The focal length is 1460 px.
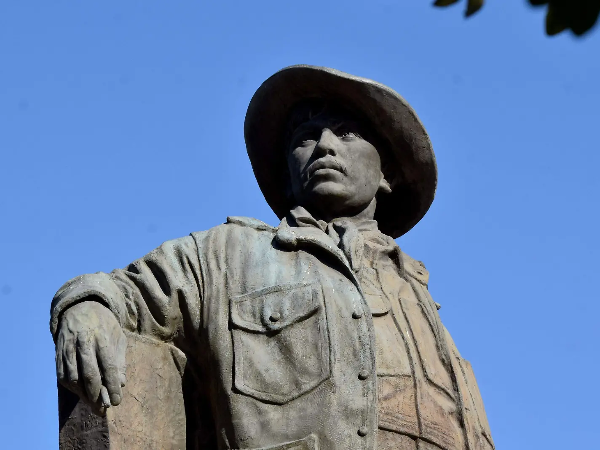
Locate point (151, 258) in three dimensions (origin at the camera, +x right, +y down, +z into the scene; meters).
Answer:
(-0.87, 0.19, 8.50)

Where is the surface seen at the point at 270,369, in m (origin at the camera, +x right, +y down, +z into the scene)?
(-0.16, 0.78, 7.91)

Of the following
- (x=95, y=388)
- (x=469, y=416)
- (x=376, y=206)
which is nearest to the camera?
(x=95, y=388)

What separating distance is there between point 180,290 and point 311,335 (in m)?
0.82

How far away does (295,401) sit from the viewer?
779cm

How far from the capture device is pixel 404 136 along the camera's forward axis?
9820 millimetres

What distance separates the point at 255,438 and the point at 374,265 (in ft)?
5.84

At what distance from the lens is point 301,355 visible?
26.1 feet

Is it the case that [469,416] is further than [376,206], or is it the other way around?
[376,206]

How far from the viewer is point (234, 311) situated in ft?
26.8

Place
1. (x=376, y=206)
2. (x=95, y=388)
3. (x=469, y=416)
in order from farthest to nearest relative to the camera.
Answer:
(x=376, y=206) → (x=469, y=416) → (x=95, y=388)

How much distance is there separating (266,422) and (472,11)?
11.3 feet

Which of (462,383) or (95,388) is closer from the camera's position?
(95,388)

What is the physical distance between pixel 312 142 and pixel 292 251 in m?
1.28

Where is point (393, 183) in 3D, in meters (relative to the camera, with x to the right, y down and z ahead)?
(0.65, -0.28, 10.05)

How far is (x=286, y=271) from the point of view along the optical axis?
8.42m

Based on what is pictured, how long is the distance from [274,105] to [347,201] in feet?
3.16

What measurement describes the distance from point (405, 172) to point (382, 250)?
3.13 feet

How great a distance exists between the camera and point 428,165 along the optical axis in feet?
32.9

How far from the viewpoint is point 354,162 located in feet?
31.3

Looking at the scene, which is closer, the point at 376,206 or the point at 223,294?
the point at 223,294

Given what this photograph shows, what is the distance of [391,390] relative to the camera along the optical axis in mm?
8205

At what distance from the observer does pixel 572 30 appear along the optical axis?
456 centimetres
